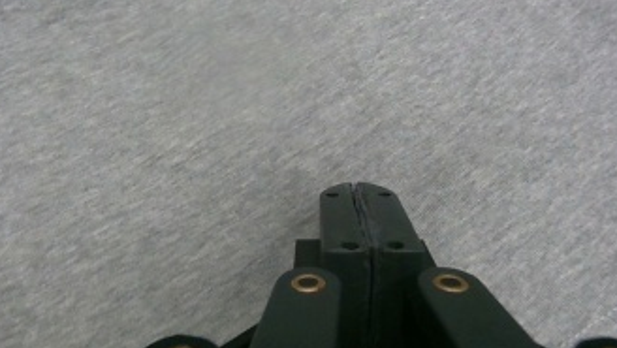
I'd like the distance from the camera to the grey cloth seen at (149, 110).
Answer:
In camera coordinates, the grey cloth seen at (149, 110) has a depth of 16.6 centimetres.
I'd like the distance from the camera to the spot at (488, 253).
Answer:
In camera coordinates, the spot at (488, 253) has a depth of 14.1 centimetres.
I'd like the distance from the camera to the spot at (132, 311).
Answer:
In camera coordinates, the spot at (132, 311) has a depth of 13.4 centimetres.
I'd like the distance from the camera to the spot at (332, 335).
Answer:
In camera coordinates, the spot at (332, 335) has a depth of 6.0 centimetres.
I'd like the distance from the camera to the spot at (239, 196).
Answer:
In camera coordinates, the spot at (239, 196) has a depth of 15.0 centimetres.
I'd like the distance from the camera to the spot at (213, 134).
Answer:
In camera coordinates, the spot at (213, 134) has a depth of 16.1 centimetres.
